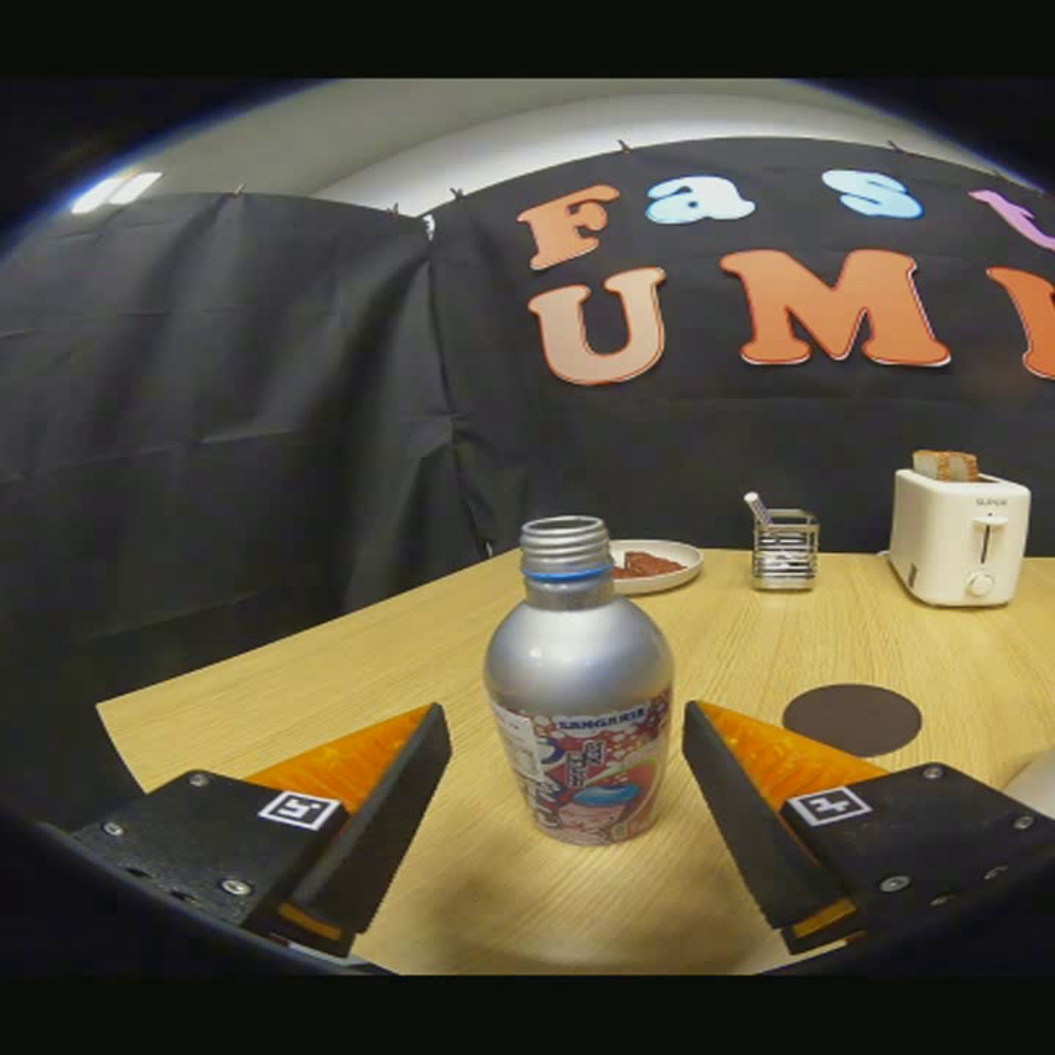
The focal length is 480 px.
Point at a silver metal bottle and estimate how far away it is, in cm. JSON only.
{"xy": [579, 689], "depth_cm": 15.5}
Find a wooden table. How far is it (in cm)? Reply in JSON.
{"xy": [481, 893], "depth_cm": 16.1}
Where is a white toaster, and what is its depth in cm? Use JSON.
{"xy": [959, 534], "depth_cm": 38.4}
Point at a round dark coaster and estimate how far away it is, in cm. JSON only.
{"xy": [852, 720], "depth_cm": 27.2}
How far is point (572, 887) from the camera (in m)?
0.163
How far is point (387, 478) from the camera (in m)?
1.284
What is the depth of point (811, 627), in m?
0.449
